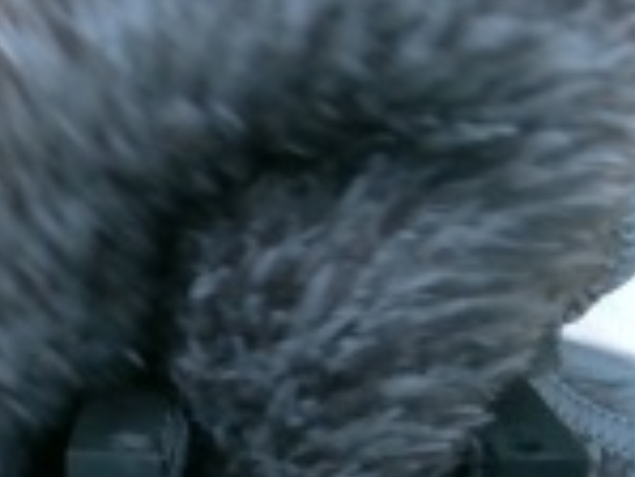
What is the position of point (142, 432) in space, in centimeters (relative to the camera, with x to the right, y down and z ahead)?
(-1.4, 1.6, 7.4)

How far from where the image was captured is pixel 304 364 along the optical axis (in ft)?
0.242

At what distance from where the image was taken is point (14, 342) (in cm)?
7.7

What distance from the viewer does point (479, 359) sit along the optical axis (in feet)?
0.250

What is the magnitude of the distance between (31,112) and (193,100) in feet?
0.043

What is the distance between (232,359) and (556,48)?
0.034m

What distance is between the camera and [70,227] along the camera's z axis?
0.244ft

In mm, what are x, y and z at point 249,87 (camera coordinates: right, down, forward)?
(-5, -11, 71)

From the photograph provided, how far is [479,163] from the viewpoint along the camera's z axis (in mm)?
74

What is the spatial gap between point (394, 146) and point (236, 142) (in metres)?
0.012

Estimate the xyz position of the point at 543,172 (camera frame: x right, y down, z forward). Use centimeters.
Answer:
(1.7, -0.5, 7.3)

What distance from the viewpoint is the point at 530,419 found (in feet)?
0.266

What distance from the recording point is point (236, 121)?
0.236ft

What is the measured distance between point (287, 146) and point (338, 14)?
1.1 centimetres

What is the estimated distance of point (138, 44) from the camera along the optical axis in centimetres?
7.0

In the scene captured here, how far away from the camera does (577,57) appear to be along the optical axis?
0.072m

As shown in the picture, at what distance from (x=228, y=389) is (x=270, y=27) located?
2.9 cm
